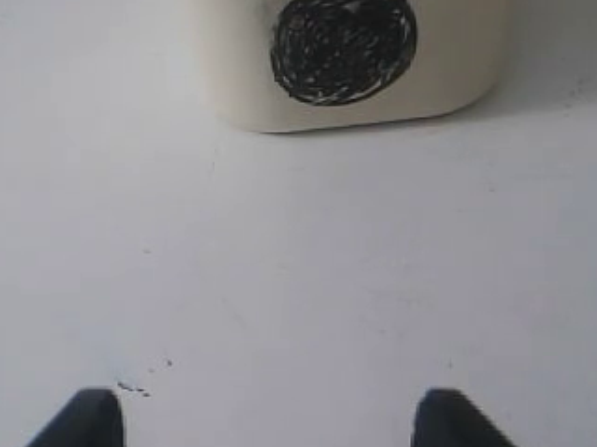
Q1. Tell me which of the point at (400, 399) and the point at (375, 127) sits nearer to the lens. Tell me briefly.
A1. Should be the point at (400, 399).

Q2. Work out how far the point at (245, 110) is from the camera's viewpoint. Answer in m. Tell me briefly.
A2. Around 0.445 m.

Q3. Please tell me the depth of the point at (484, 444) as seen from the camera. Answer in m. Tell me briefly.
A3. About 0.105 m.

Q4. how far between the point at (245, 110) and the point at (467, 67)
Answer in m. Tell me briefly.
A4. ~0.107 m

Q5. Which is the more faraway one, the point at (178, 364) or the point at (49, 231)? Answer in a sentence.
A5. I'd go with the point at (49, 231).

